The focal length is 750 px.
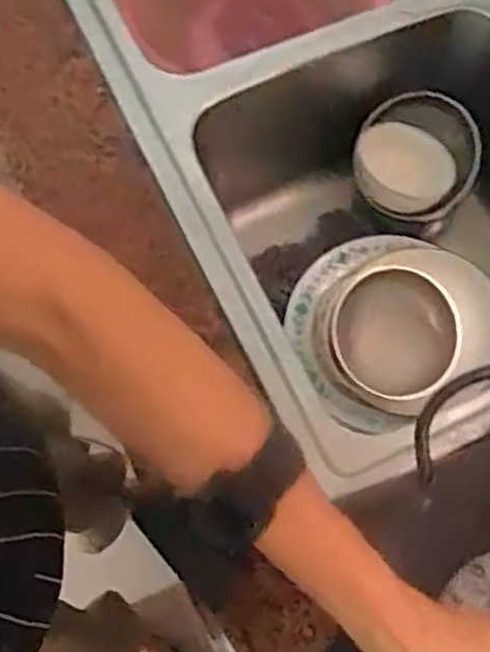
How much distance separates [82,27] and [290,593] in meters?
0.504

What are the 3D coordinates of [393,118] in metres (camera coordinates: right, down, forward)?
(0.152, -0.205, 0.759)

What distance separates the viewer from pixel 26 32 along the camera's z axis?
69.3cm

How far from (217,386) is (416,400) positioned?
352mm

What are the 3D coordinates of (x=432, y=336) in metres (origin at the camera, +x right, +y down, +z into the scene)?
(0.176, 0.011, 0.680)

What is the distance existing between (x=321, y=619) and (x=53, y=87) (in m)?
0.483

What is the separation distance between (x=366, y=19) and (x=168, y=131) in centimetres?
20.1

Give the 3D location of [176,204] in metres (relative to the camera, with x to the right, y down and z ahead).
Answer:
(-0.053, -0.096, 0.630)

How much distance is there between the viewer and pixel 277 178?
814 millimetres

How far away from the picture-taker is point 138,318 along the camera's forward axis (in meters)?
0.354

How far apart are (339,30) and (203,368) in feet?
1.407

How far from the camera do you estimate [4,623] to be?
1.327 feet

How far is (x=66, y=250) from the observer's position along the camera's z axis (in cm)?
34.9

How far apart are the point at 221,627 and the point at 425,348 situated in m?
0.320

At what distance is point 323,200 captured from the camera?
807mm

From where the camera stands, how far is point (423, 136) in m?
0.749

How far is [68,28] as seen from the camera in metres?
0.687

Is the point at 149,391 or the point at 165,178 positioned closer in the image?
the point at 149,391

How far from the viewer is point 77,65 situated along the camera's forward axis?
673 mm
